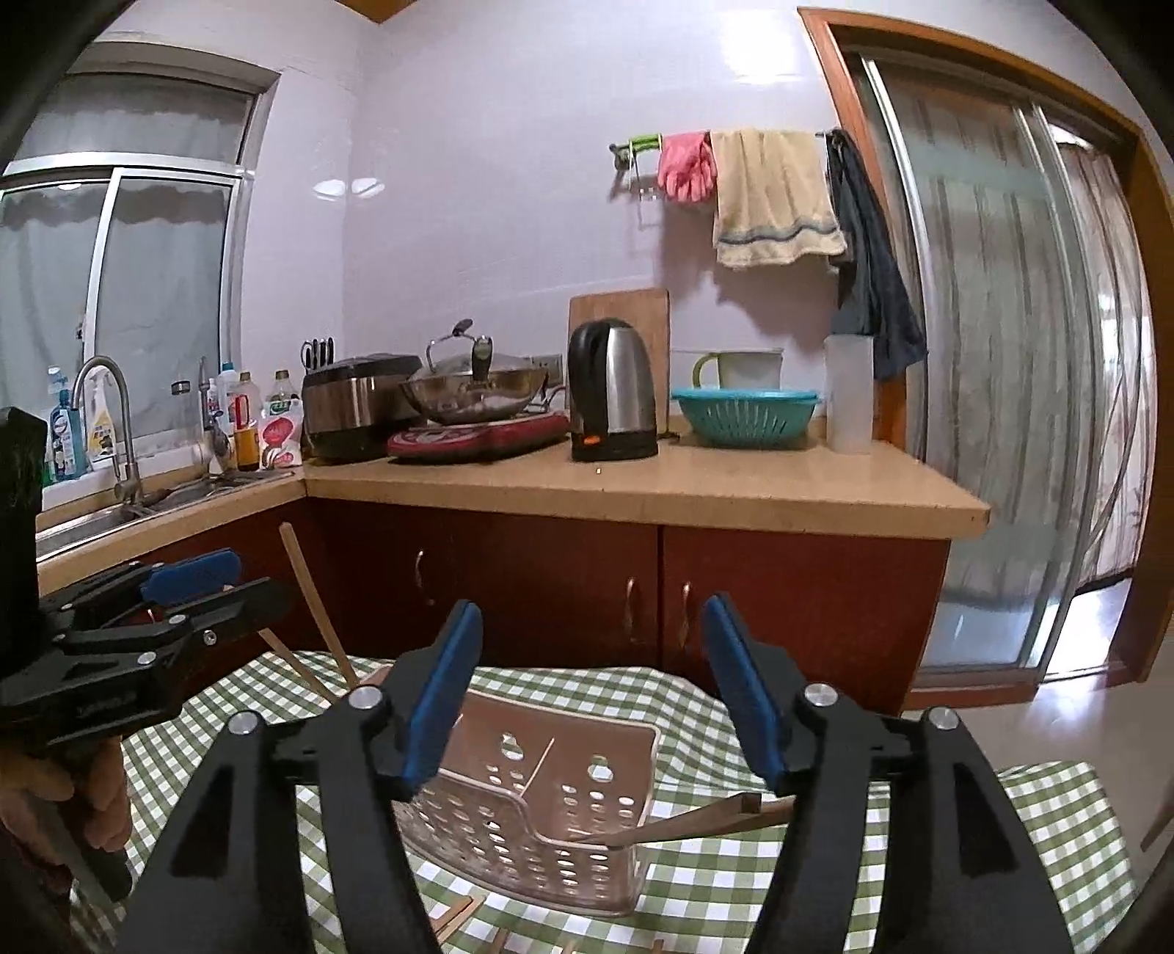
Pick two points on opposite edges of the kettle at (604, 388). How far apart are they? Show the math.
Real size ≈ 14.0 cm
Opposite edges: (569, 391), (653, 386)
Apparent size = √((653 - 569)² + (391 - 386)²) = 84 px
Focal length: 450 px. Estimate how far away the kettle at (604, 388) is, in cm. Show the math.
Depth = focal length · real size / apparent size = 450 · 14.0 / 84 = 75.0 cm
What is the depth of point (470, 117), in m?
1.051
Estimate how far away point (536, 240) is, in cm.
108.6
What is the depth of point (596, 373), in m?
0.684
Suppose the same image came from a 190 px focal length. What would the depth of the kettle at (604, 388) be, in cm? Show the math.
Depth = focal length · real size / apparent size = 190 · 14.0 / 84 = 31.7 cm
